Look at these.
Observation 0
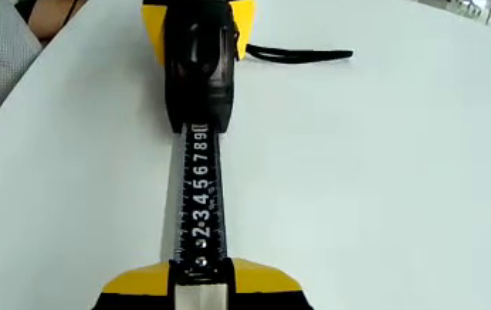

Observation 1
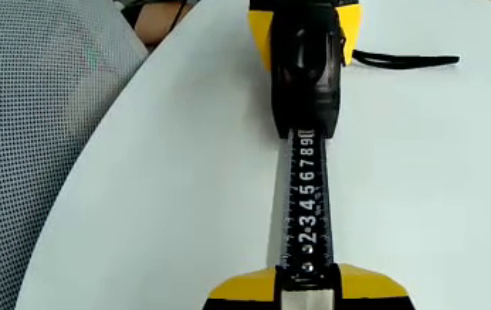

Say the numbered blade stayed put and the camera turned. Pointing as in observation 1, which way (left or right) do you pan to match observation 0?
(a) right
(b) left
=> (a)
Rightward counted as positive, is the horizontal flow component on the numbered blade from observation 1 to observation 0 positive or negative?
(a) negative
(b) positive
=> (a)
